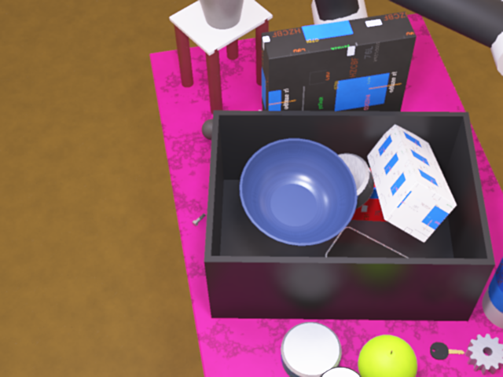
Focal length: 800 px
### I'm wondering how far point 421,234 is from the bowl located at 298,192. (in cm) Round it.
about 19 cm

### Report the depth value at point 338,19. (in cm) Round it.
about 129 cm

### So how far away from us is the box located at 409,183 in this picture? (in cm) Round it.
about 105 cm

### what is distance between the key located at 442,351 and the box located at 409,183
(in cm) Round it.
about 27 cm

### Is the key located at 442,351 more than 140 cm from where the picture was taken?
nope

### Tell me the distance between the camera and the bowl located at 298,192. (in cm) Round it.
about 116 cm

